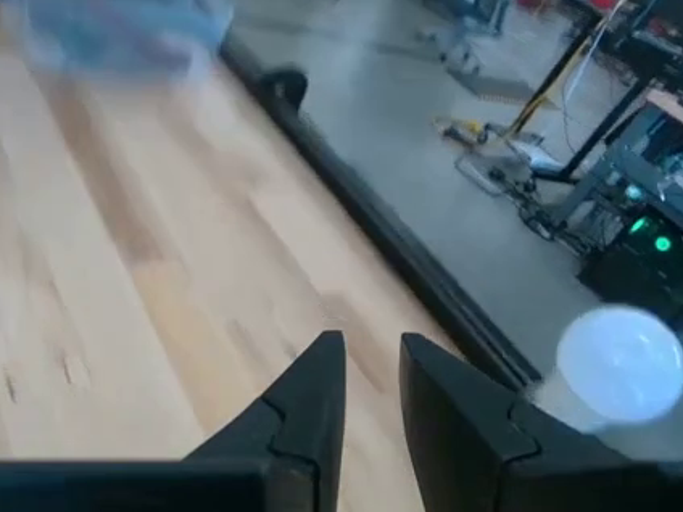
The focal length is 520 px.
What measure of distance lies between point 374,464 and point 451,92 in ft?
13.527

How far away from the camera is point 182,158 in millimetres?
452

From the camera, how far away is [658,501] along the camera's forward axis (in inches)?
1.44

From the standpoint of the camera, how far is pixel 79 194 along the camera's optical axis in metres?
0.366

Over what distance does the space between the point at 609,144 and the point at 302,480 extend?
3.363m

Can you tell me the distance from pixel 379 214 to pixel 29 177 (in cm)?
29.0

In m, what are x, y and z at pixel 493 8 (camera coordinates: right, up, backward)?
(1.380, 2.248, -4.827)

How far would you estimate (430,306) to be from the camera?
1.463 ft

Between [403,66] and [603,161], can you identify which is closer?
[603,161]

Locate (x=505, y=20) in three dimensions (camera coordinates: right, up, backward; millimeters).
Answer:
(1529, 2213, -4983)

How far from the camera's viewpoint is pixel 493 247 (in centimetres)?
257.3

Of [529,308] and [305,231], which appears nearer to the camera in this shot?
[305,231]

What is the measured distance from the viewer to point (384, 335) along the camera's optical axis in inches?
15.78

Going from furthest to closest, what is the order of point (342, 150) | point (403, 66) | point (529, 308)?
point (403, 66), point (342, 150), point (529, 308)

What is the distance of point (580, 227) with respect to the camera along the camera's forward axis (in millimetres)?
3107

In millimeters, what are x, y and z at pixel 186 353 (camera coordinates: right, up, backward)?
(-94, -59, -310)

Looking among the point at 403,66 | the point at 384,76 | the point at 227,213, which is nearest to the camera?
the point at 227,213

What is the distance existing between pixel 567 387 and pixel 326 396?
0.761 ft

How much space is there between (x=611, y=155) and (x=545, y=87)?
817 millimetres

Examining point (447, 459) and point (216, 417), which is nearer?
point (447, 459)

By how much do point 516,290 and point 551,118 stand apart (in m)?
1.715

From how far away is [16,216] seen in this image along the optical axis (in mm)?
327

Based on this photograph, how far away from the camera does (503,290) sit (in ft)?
7.545
